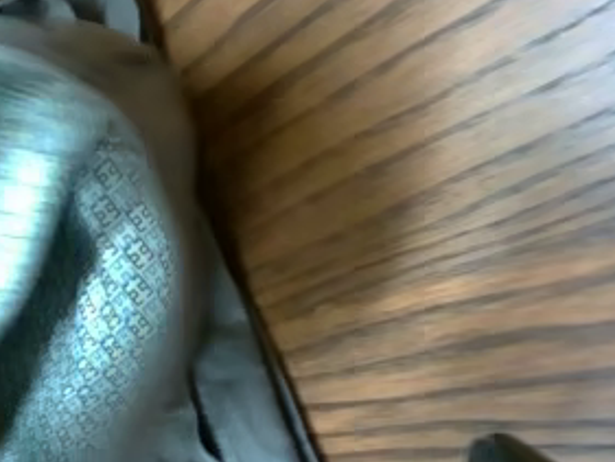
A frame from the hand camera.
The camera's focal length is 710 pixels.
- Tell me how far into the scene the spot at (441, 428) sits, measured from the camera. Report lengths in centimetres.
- 16.0cm
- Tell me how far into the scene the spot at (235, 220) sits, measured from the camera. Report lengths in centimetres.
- 17.7cm
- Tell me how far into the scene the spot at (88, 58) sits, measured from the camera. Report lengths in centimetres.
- 13.4cm
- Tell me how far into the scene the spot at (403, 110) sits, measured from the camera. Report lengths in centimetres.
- 15.0cm
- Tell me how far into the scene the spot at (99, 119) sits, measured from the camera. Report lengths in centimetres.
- 12.8cm
